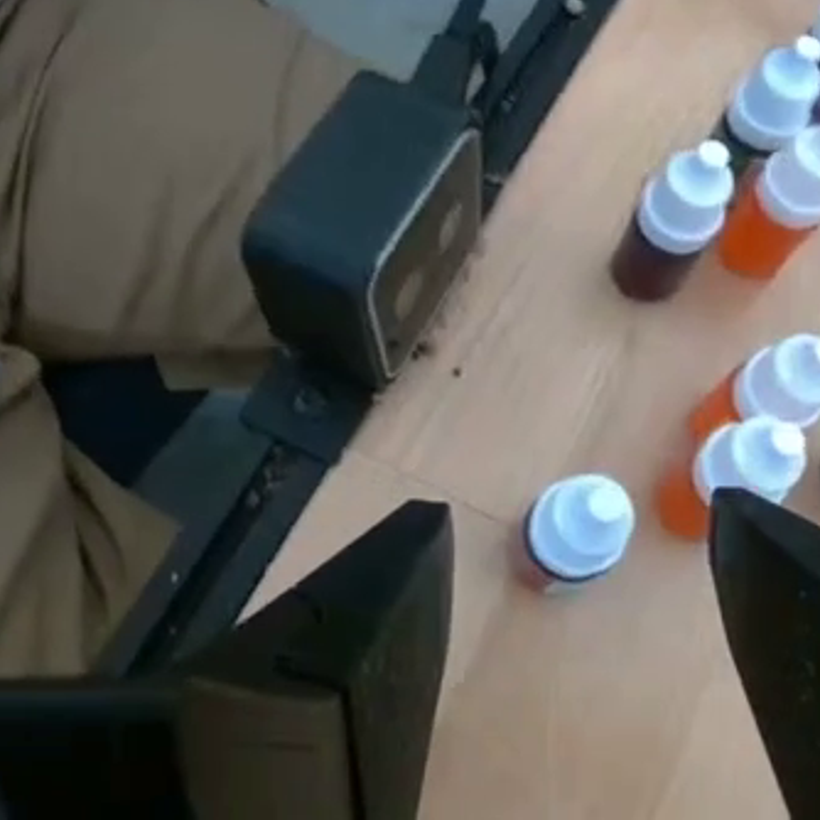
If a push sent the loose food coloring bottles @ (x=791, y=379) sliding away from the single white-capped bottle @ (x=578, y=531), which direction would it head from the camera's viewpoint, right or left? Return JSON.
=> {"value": "right"}
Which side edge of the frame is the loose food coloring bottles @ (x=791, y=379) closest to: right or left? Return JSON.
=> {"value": "right"}
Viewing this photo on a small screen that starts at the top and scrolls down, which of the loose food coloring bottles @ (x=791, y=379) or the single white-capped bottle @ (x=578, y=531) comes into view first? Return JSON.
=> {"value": "the loose food coloring bottles"}
